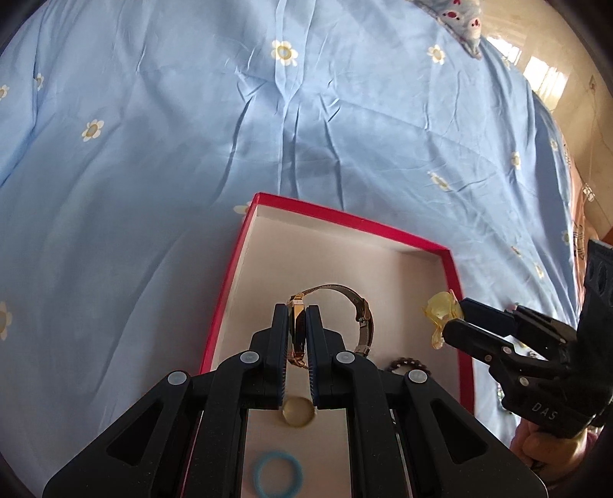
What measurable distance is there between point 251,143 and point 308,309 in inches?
10.20

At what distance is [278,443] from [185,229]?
0.584 feet

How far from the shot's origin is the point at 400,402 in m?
0.06

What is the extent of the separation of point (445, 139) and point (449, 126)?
3.4cm

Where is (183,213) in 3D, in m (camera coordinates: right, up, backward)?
(-0.105, 0.036, -0.203)

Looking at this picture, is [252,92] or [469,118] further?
[469,118]

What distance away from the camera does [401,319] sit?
18.9 centimetres

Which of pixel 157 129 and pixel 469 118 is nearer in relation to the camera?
pixel 157 129

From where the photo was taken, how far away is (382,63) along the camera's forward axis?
0.982 ft

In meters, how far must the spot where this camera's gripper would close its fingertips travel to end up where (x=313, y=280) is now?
0.06

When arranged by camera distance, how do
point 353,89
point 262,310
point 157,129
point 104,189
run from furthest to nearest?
point 353,89 → point 157,129 → point 104,189 → point 262,310

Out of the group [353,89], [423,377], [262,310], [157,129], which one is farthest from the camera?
[353,89]

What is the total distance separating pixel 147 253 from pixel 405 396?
0.20 meters

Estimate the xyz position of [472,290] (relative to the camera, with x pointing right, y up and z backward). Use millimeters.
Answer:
(219, -48, -228)

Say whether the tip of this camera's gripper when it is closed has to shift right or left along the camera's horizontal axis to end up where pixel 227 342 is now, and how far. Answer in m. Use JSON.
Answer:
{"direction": "left", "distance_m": 0.046}

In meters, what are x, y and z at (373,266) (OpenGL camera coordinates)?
(0.073, -0.014, -0.214)

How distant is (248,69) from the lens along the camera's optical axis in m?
0.27

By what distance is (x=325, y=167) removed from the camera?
28.2 centimetres

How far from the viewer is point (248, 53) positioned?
25.0 centimetres

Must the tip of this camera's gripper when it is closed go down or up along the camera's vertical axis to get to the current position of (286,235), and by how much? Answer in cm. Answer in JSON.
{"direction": "up", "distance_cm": 4.9}

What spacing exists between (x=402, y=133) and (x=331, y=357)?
1.327 feet

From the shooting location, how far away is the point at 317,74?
29.3 cm

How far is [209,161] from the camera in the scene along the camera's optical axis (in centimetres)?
26.7

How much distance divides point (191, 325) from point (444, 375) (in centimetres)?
21.6

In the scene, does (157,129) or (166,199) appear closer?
(166,199)

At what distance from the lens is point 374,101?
1.083ft

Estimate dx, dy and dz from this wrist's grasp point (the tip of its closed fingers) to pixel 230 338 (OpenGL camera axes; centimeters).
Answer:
(-4.4, -2.4, -1.9)
